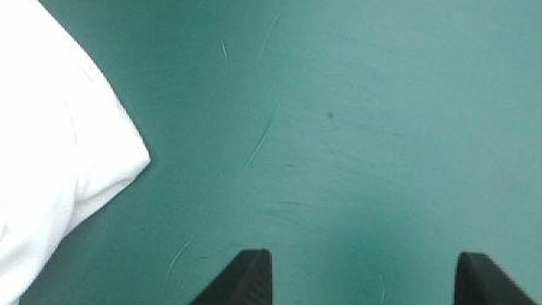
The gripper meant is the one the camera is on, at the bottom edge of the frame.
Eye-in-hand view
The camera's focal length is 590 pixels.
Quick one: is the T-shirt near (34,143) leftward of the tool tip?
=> yes
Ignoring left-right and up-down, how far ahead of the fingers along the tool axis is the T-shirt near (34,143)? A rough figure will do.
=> 0.21 m
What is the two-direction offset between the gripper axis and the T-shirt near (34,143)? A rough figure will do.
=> left 0.18 m, then down 0.05 m
